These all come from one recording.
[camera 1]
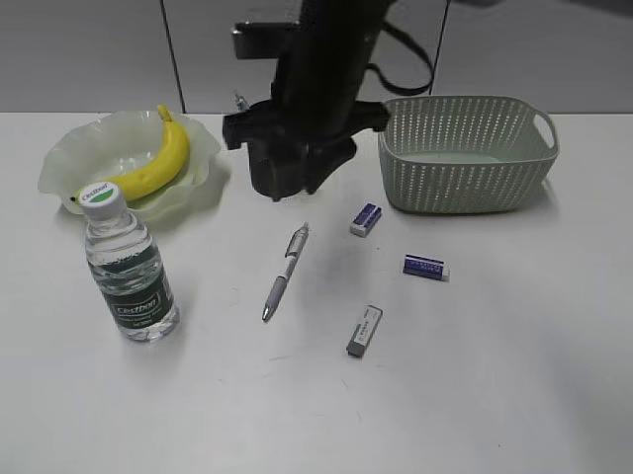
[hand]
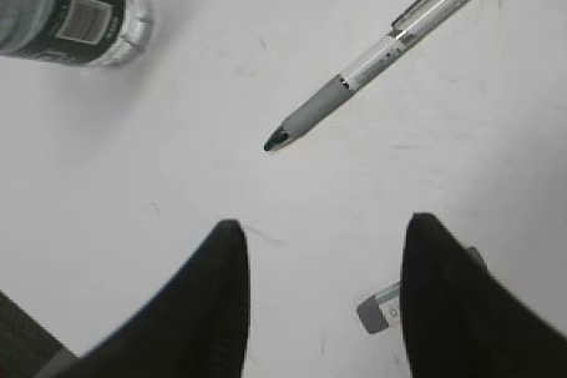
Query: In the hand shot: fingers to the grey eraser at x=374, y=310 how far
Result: 18.1 cm
